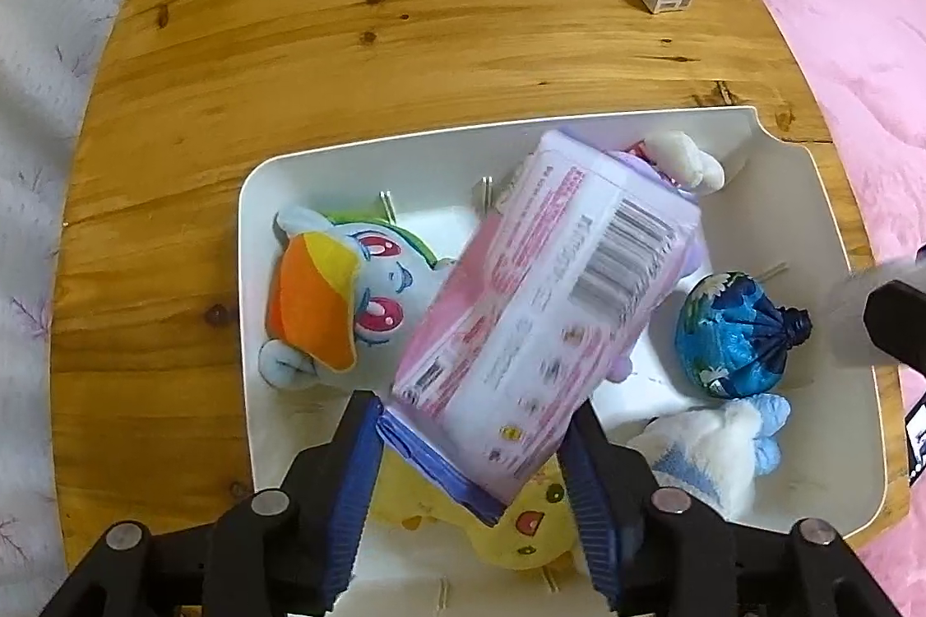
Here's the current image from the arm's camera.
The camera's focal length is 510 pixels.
Which would a lidar pulse from the camera bounce back from sooner: the pink-and-white pack at (543,304) or the blue pony plush at (336,296)?
The pink-and-white pack.

For a viewer looking at a mirror reflection of this photo, which item sits on the left-hand side, the pink-and-white pack at (543,304) or the white-and-blue plush at (718,451)?
The white-and-blue plush.

To get the blue pony plush at (336,296) sliding toward the pink-and-white pack at (543,304), which side of it do I hit, right or left, camera view?
Left.

If the camera image is displayed rotated a half-turn, which side, right or left, would the blue pony plush at (336,296) be on relative to the yellow plush at (520,523)?
Right.

Suppose wrapping paper unrolled sideways across the frame reached the white-and-blue plush at (718,451) first and the yellow plush at (520,523) second. Which edge, right or left, did it start at?
Right.

